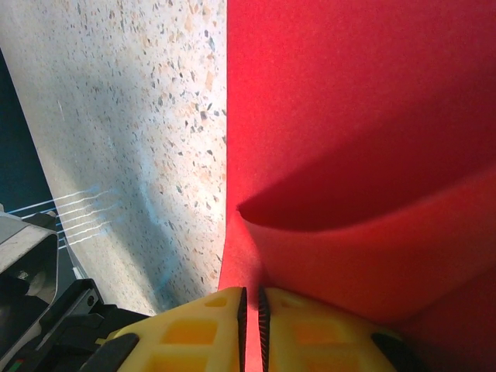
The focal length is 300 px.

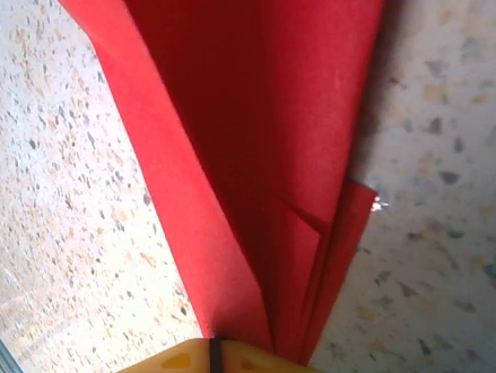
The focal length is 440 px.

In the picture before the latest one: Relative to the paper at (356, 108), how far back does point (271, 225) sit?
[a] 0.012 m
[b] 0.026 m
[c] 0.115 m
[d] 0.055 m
b
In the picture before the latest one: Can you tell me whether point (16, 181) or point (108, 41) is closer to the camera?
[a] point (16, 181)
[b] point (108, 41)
b
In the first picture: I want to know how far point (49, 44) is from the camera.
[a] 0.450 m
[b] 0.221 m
b
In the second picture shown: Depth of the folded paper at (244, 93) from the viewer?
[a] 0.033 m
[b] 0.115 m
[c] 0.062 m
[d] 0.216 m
c
